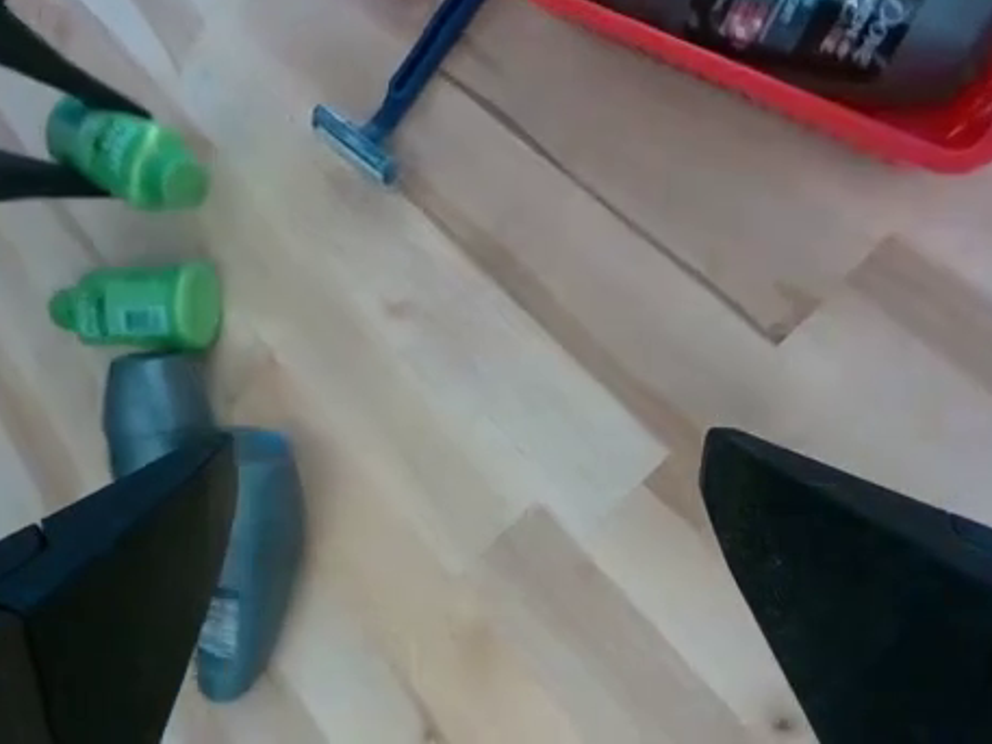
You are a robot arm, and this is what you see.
Input: Rebuilding this photo as paper cutout layers, should the green bottle located at (131, 155) be placed behind the black bottle located at (873, 31)?
(A) yes
(B) no
Output: A
Input: Suppose a depth sensor read the black bottle located at (873, 31) as exactly as far away as the green bottle located at (131, 155), and the reading for the green bottle located at (131, 155) was accurate. Was the reading for the black bottle located at (873, 31) too high or too low?
(A) too high
(B) too low
Output: A
Input: Relative to the green bottle located at (131, 155), is a rightward gripper move in the camera view a move away from or toward it?
(A) toward
(B) away from
Output: B
Input: If this photo were mirrored horizontally, which would appear on the right, the black bottle located at (873, 31) or the green bottle located at (131, 155)?
(A) the green bottle
(B) the black bottle
Output: A
Input: Would a gripper entering from the left border of the photo reach the black bottle located at (873, 31) sooner than one entering from the right border?
(A) no
(B) yes
Output: A
